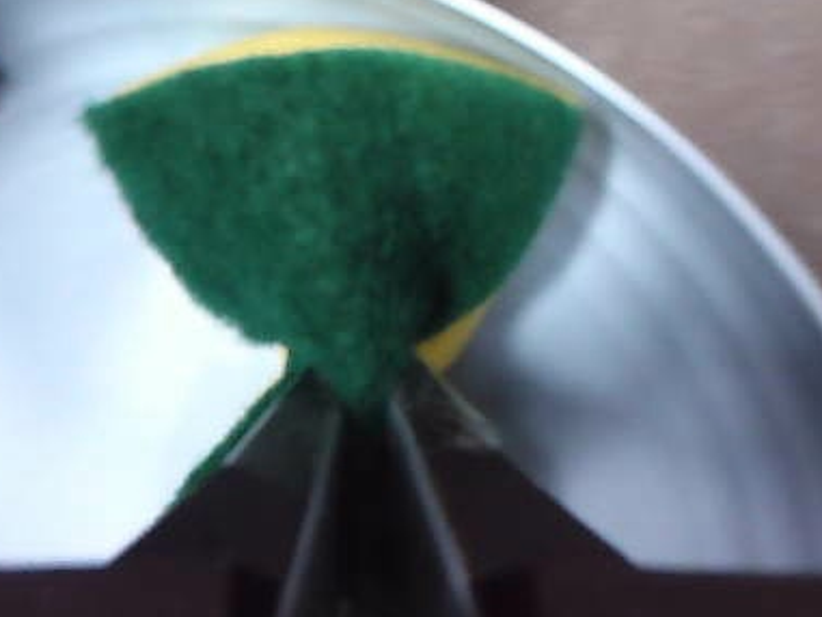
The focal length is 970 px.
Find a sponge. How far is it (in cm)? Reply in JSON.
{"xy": [339, 188], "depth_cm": 11.8}
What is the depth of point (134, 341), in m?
0.207
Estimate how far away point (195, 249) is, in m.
0.128
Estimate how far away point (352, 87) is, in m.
0.120
